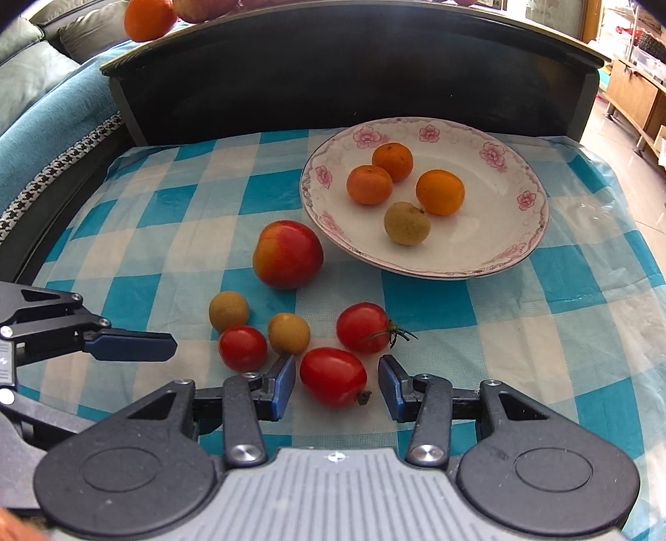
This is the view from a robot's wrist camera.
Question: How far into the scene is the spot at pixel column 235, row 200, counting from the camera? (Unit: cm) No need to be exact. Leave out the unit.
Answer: 25

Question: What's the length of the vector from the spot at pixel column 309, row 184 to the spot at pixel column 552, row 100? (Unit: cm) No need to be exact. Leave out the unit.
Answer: 28

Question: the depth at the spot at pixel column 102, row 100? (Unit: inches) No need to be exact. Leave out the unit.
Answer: 12

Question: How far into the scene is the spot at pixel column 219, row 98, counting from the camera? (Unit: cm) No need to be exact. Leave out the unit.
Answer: 29

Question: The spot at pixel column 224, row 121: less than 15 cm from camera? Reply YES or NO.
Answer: NO

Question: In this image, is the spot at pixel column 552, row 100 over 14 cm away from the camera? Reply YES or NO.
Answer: YES

